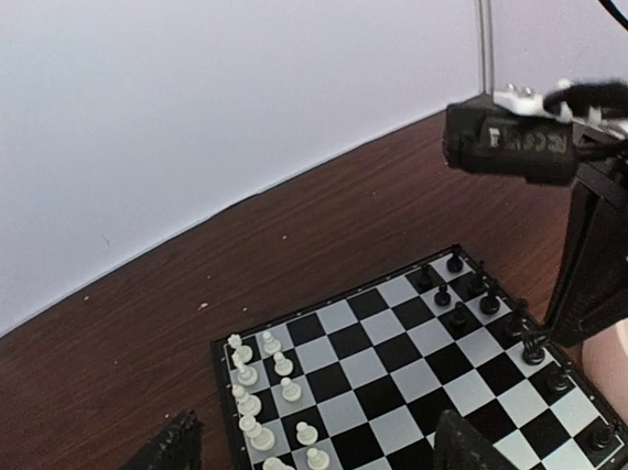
how about point (334, 129), is it farther than 500 millimeters from the camera
yes
Give me the range from the camera to point (389, 263). (in millimetres)
Point (389, 263) sits about 408 millimeters away.
In this picture, how far from the camera is point (436, 63)? (in millimetres)
Roughly 705 millimeters.
Distance between point (334, 129) and point (114, 63) please
(in millimetres)
~388 millimeters
From where this photo was taken, how far away is point (136, 347)? (in millimetres)
Its depth is about 382 millimeters.
Along the viewing direction, how far away is point (404, 390)? (in millimetres)
Point (404, 390) sits about 270 millimeters away.
